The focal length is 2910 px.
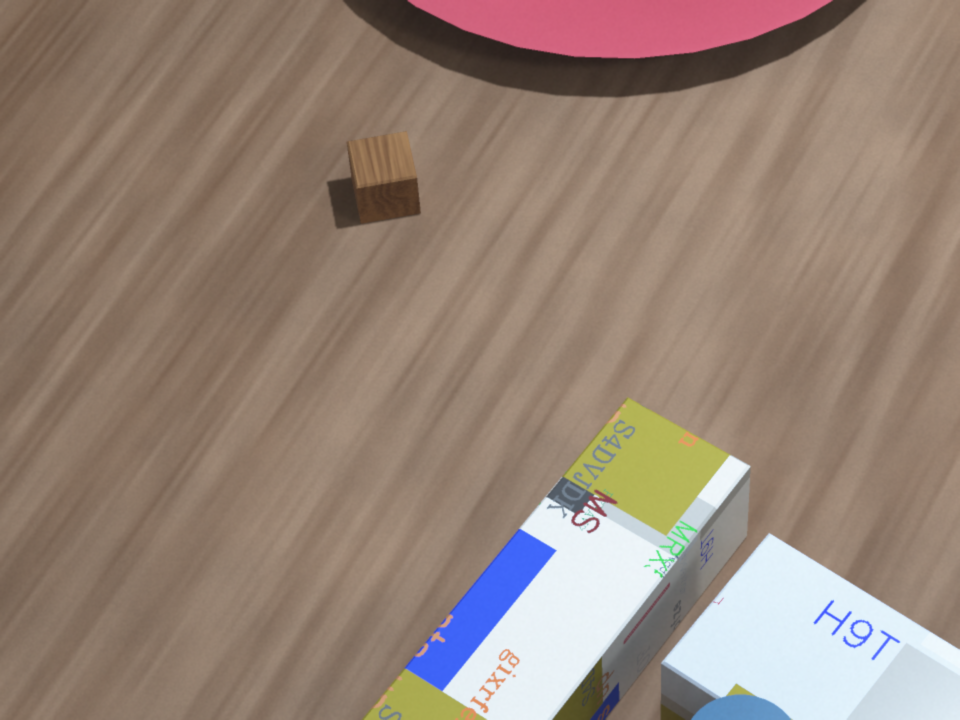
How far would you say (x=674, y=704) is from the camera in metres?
0.815

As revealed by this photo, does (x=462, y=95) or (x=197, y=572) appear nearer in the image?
(x=197, y=572)

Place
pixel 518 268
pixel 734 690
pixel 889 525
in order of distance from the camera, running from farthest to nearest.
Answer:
1. pixel 518 268
2. pixel 889 525
3. pixel 734 690

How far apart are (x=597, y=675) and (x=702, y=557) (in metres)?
0.055

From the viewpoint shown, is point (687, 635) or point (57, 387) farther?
point (57, 387)

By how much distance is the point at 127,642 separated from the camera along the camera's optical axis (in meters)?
0.874

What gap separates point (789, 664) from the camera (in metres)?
0.799

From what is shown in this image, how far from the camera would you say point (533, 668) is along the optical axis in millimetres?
817

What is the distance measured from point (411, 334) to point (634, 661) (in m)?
0.146

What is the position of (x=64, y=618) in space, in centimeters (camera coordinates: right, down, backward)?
(-12.6, 7.8, -88.0)

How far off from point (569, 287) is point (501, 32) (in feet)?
0.319

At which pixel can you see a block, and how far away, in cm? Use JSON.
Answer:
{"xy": [383, 177], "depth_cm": 94.6}

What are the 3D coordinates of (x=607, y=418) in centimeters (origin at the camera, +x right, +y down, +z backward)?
(4.0, 1.8, -91.2)

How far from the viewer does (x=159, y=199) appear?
97.1cm

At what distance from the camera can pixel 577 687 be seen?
81.4 cm

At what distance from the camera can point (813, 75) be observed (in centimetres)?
98.9

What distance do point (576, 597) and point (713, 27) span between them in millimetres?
240

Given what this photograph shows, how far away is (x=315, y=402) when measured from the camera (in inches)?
36.27
